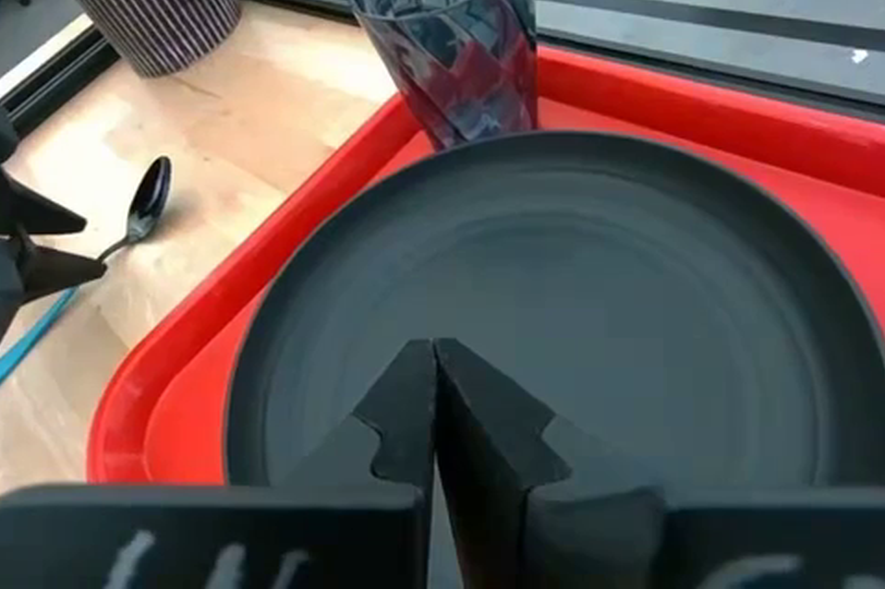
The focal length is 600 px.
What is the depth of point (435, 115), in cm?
31.6
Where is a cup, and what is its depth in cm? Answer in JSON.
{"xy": [468, 56], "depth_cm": 27.5}
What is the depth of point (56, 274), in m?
0.367
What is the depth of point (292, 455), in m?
0.266
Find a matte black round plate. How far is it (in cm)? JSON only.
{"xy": [579, 250], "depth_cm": 28.2}
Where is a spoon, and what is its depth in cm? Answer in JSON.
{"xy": [148, 204], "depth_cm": 42.1}
